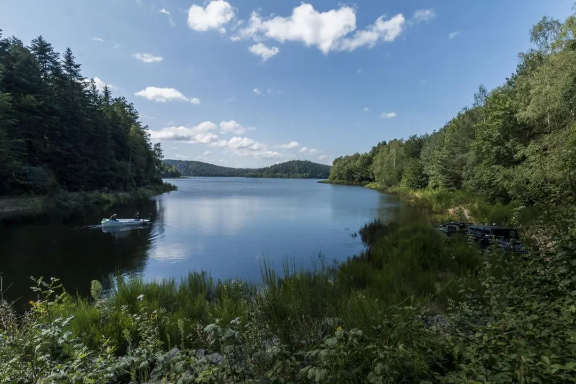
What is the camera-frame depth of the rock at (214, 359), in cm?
429.7
